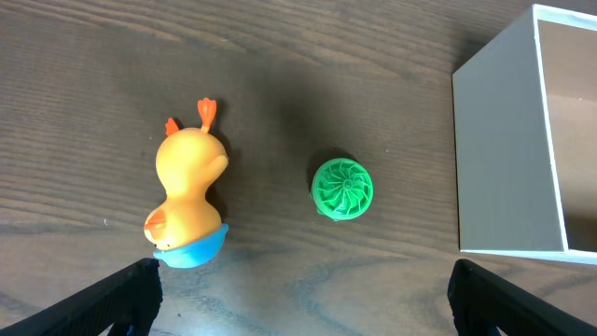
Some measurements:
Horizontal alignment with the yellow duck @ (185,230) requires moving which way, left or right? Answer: left
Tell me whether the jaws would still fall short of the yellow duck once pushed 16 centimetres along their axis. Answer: no
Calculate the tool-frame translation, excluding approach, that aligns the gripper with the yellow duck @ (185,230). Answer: 7.8 centimetres left, 5.5 centimetres down
